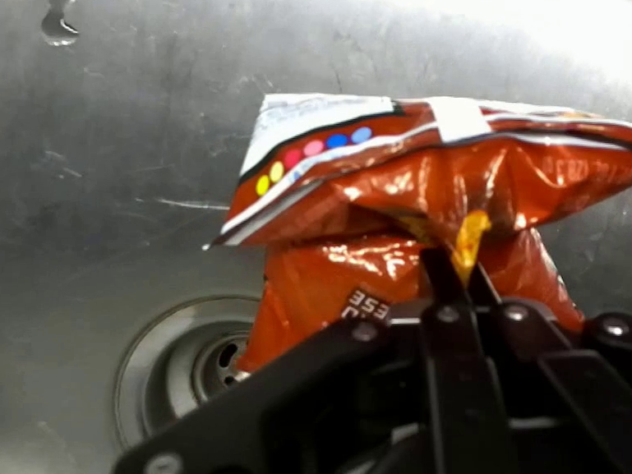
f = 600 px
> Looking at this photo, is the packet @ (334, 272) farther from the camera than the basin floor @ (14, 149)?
no
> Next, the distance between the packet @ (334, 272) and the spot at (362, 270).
about 0.007 meters
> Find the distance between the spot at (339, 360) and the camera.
about 0.111 meters
